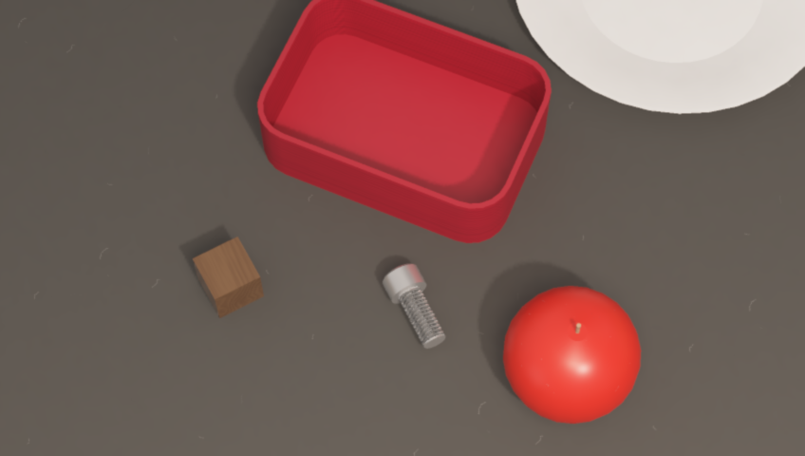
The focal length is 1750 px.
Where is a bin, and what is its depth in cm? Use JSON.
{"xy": [404, 116], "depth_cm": 118.3}
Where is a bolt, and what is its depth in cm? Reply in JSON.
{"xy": [414, 302], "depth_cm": 110.8}
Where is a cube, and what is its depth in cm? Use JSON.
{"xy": [228, 276], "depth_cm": 110.2}
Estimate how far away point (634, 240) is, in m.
1.147
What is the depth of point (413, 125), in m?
1.179
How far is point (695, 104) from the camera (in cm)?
116.7
